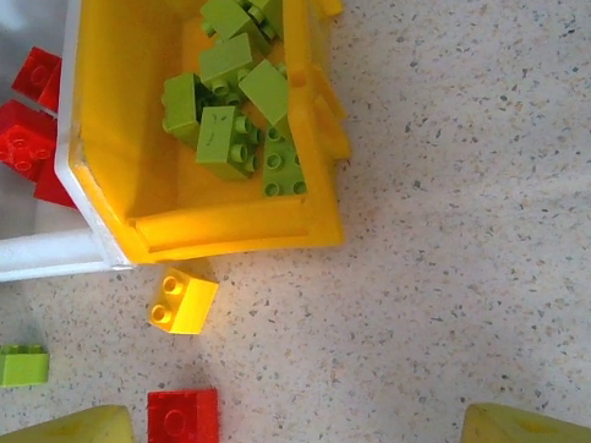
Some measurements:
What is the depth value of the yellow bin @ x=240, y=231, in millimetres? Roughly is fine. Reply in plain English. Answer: The camera is separated from the yellow bin @ x=240, y=231 by 234mm.
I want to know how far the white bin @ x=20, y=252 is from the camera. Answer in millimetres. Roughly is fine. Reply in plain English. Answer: The white bin @ x=20, y=252 appears at a camera distance of 280mm.
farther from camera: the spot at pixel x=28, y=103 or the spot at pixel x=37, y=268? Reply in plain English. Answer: Depth comparison of the spot at pixel x=28, y=103 and the spot at pixel x=37, y=268: the farther is the spot at pixel x=28, y=103.
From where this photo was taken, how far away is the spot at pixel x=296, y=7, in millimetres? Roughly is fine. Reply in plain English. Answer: From the viewpoint of this photo, the spot at pixel x=296, y=7 is 203mm away.
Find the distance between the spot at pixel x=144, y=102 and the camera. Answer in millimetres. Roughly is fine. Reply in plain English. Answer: The camera sees the spot at pixel x=144, y=102 at a depth of 273mm.
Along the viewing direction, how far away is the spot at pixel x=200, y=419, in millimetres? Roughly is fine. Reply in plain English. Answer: The spot at pixel x=200, y=419 appears at a camera distance of 234mm.
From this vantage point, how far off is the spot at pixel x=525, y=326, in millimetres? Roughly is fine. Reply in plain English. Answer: In camera coordinates, the spot at pixel x=525, y=326 has a depth of 212mm.
